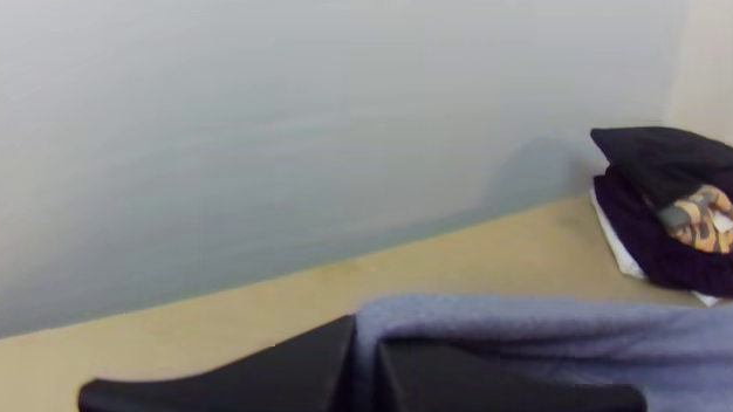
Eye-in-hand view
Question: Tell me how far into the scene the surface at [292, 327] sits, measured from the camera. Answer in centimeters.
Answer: 35.1

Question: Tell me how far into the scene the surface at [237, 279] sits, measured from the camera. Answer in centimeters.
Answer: 49.7

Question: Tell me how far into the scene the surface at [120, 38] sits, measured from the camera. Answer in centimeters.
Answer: 30.5

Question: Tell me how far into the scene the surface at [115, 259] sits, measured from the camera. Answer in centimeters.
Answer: 41.4

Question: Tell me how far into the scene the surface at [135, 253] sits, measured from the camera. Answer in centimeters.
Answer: 42.2

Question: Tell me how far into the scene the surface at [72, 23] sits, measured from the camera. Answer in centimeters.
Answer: 27.5

